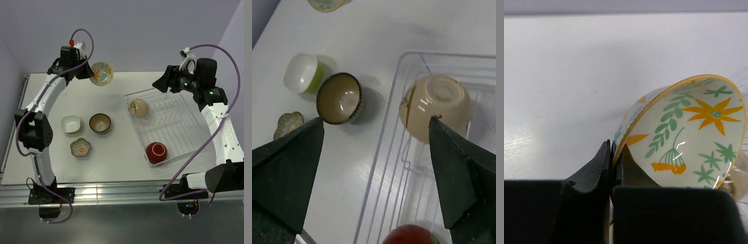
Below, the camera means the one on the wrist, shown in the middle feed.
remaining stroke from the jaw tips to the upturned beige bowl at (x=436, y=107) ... 4.9 inches
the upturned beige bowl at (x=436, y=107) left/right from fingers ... right: 3.1 inches
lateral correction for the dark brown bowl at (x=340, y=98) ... left: 3.8 inches
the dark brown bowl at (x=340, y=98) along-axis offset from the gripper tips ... 10.7 inches
